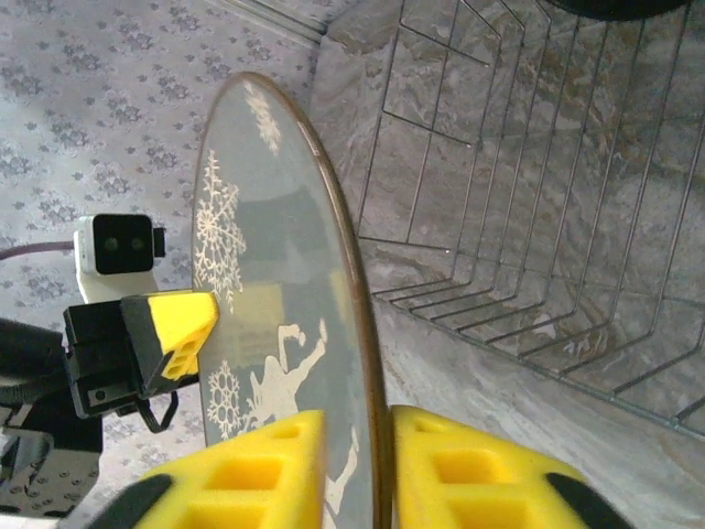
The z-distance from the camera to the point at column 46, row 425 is 0.319 metres.
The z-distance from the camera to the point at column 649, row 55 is 0.310 metres.
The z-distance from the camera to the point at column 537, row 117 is 0.383 metres.
